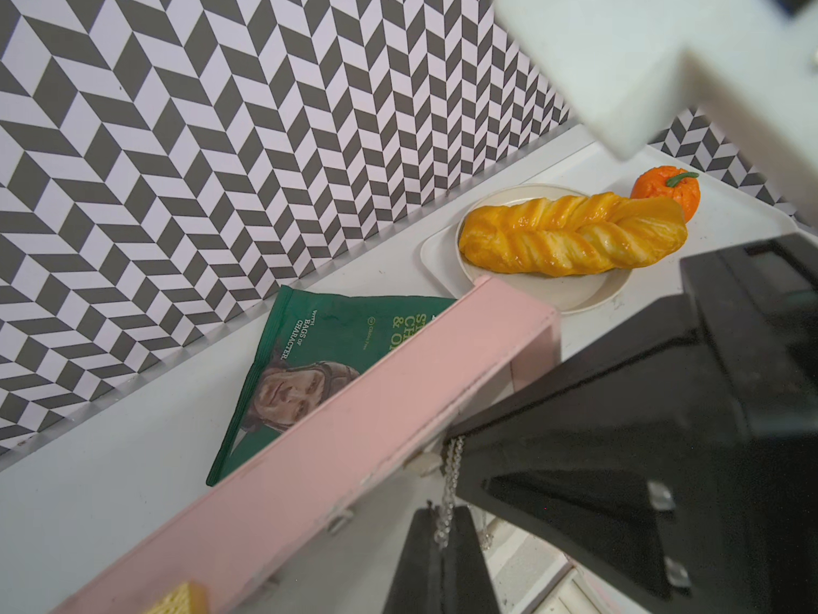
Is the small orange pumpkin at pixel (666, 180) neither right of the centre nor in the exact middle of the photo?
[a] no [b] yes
a

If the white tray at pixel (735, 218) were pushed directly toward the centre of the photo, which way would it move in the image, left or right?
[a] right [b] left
b

